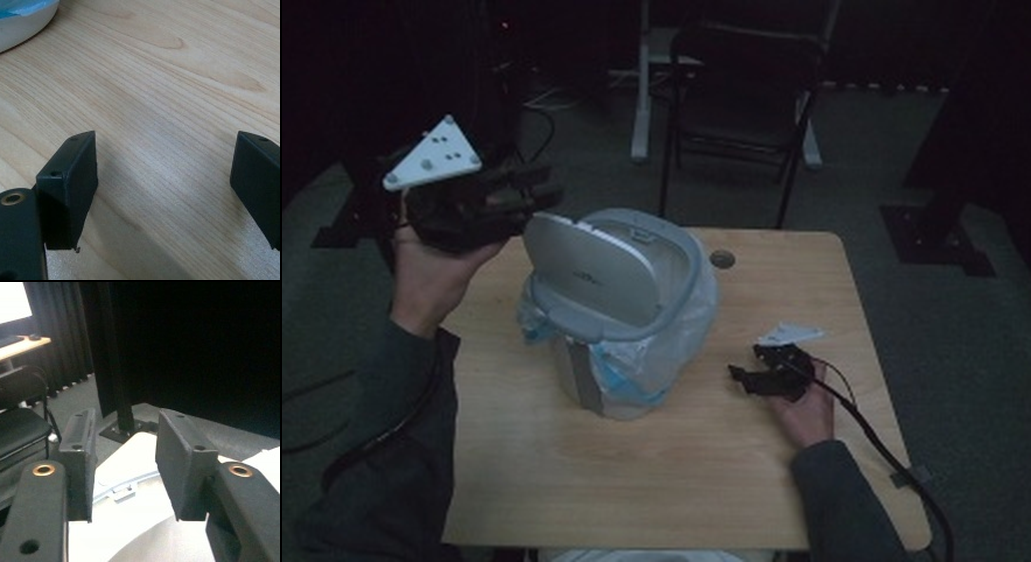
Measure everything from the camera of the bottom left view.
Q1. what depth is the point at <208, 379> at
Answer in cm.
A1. 156.9 cm

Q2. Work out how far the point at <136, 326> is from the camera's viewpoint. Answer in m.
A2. 1.620 m

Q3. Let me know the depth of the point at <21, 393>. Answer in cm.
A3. 100.6 cm

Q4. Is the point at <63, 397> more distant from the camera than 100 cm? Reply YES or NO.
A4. YES

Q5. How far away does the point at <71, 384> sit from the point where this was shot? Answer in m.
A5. 2.586 m

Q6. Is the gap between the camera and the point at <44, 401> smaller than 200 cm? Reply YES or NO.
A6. YES

